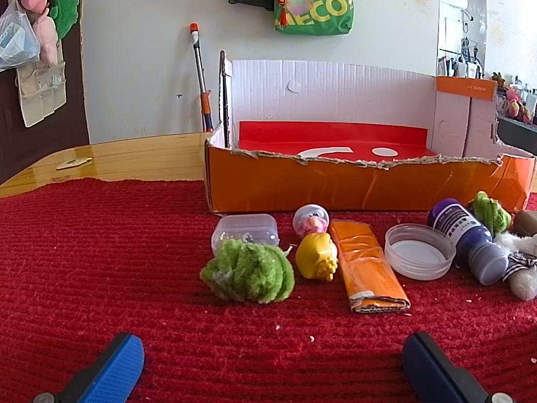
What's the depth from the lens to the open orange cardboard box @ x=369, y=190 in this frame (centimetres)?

19.7 cm, roughly.

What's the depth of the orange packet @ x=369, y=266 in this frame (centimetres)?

14.6 cm, roughly.

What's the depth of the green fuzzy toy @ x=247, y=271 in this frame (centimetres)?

12.4 cm, roughly.

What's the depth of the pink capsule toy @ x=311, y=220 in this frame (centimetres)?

16.6 cm, roughly.

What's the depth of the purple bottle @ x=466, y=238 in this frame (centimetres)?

14.7 cm, roughly.

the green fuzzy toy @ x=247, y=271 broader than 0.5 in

Yes

